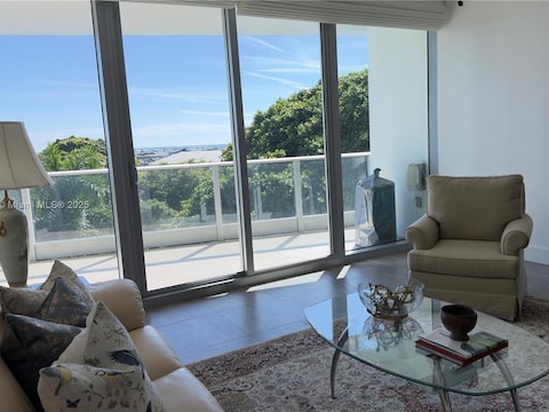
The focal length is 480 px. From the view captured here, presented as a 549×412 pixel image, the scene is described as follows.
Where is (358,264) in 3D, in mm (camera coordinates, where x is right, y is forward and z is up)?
(786, 4412, -549)

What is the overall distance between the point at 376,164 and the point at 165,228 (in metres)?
2.17

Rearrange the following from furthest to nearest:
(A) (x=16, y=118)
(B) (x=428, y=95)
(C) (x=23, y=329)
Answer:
(B) (x=428, y=95), (A) (x=16, y=118), (C) (x=23, y=329)

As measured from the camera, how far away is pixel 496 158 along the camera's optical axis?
4.32 metres

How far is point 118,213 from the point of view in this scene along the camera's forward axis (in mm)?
3508

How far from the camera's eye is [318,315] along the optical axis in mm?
2268

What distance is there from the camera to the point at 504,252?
286cm

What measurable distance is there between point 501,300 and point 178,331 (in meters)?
2.02

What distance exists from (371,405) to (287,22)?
3.12 meters

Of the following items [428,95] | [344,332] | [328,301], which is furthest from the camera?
[428,95]

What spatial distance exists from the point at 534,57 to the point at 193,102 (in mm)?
2861

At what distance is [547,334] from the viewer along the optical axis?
8.65 ft

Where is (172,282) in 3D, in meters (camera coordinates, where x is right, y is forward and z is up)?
(-0.80, 3.80, -0.59)

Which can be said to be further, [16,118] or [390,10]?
[390,10]

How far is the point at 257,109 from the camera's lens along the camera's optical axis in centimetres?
396

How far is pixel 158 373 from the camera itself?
1636 millimetres

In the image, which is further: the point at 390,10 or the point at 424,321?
the point at 390,10

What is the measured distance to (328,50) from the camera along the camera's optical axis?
4.18 m

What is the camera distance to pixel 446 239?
3366mm

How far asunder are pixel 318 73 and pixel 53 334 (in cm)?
343

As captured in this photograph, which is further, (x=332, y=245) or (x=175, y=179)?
(x=332, y=245)

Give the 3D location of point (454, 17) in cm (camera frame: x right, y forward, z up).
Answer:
(174, 451, 182)

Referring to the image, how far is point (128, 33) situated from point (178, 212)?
4.39ft
